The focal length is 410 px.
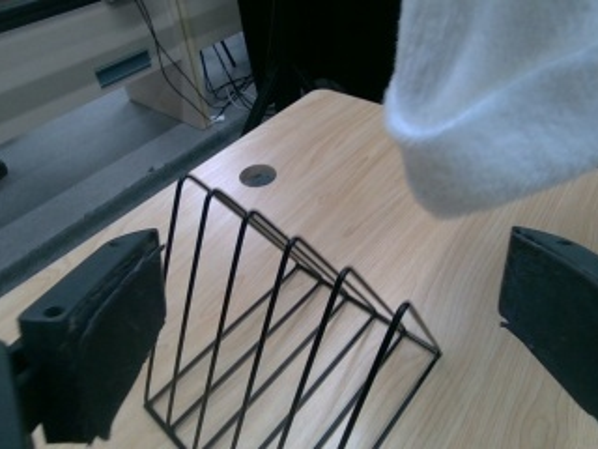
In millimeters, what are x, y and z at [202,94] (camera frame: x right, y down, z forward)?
(-400, -540, 1674)

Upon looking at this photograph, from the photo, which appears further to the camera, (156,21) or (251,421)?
(156,21)

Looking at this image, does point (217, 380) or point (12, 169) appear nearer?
point (217, 380)

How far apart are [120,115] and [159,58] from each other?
0.55 m

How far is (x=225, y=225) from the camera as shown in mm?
472

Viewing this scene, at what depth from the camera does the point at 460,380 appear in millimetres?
327

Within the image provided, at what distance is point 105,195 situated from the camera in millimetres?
1471

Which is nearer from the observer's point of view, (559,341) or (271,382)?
(559,341)

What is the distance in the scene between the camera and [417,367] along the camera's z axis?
337mm

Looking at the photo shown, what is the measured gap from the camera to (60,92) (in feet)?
4.09

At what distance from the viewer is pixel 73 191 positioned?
1497 millimetres

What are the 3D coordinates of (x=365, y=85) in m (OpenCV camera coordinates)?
(0.213, -0.449, 1.312)

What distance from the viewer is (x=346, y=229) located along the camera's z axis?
456mm

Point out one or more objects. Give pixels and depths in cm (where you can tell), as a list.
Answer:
- rack (284, 317): 37.6 cm
- hat (526, 92)

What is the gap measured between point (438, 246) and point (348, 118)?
27.6 cm

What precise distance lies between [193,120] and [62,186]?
0.59 meters

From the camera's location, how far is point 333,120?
0.62m

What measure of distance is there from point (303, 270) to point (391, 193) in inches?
6.22
